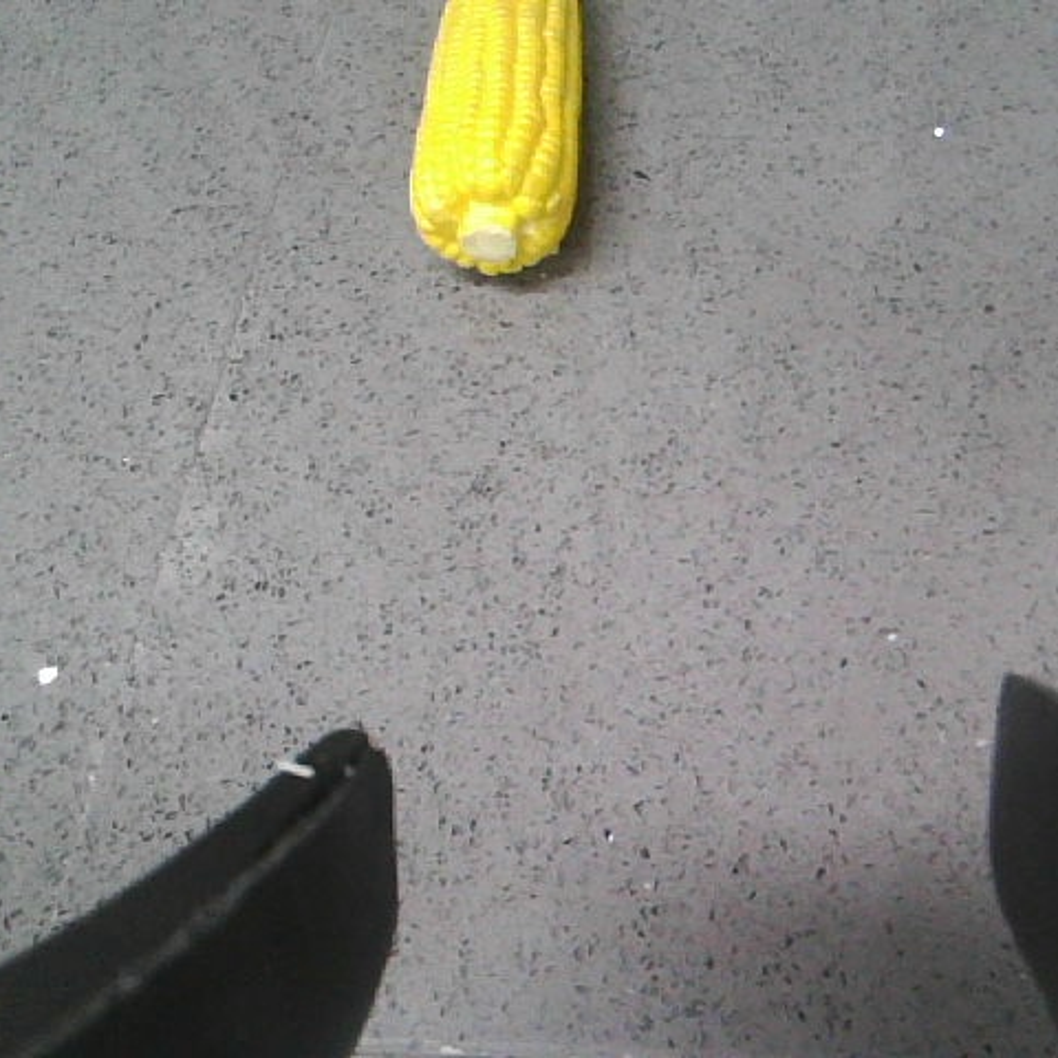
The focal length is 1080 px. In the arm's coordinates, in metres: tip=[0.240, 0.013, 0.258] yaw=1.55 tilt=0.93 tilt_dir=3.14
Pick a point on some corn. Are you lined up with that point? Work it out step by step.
Corn: pixel (501, 115)
Spot straight below the gripper: (724, 1012)
Error right in the image ≈ -0.059 m
Error up in the image ≈ 0.237 m
Image right, in the arm's axes = (cos(yaw), sin(yaw)) = (cos(1.55), sin(1.55)) = (0.021, 1.000)
Image up, in the arm's axes = (-sin(yaw), cos(yaw)) = (-1.000, 0.021)
Move = error right * image right + error up * image up = -0.059 * (0.021, 1.000) + 0.237 * (-1.000, 0.021) = (-0.238, -0.054) m
Goal = tip + move = (0.240, 0.013) + (-0.238, -0.054) = (0.002, -0.041) m
Distance to move = sqrt((-0.238)^2 + (-0.054)^2) = 0.244 m
Lined up (within 0.02 m)? 0.244 >= 0.02, so no
